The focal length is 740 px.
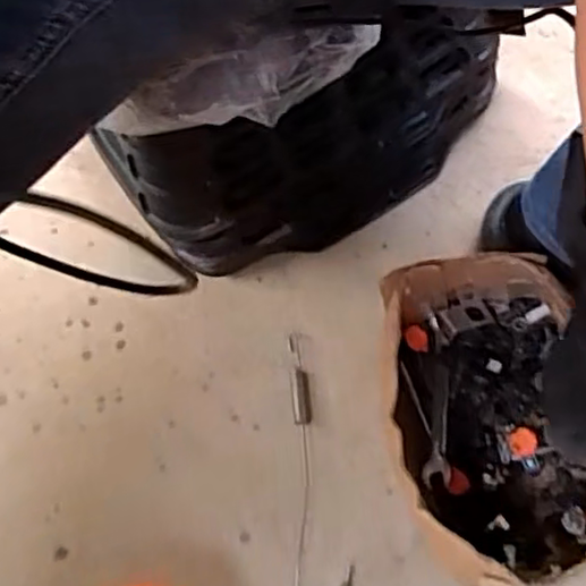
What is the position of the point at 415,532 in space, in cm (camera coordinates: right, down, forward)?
(9.1, 16.8, 55.0)

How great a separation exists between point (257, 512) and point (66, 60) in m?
0.359

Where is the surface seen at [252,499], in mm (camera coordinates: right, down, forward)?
(-26, 147, 577)

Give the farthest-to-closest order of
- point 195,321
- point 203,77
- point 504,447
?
point 195,321 > point 504,447 > point 203,77

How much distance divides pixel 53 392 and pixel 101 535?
0.116m

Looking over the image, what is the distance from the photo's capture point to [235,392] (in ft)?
1.977

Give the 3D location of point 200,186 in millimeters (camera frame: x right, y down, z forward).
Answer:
(-61, -75, 518)

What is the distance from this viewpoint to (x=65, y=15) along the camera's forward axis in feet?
1.065

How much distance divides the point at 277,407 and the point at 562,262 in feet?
0.797

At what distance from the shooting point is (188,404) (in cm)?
60.9

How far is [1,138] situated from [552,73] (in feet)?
1.559

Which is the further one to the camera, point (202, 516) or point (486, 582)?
point (202, 516)

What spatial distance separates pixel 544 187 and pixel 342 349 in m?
0.209

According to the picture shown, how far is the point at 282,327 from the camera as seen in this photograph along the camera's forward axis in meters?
0.609

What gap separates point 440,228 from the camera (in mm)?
615

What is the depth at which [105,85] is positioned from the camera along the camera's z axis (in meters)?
0.372

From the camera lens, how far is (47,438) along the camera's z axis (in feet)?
2.044

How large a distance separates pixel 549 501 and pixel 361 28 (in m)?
0.355

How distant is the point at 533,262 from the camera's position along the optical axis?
48.9cm

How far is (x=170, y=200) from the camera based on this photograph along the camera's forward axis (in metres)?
0.532

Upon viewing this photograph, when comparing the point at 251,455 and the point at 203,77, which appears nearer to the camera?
the point at 203,77

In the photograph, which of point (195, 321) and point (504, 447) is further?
point (195, 321)

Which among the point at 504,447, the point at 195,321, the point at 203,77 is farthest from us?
the point at 195,321
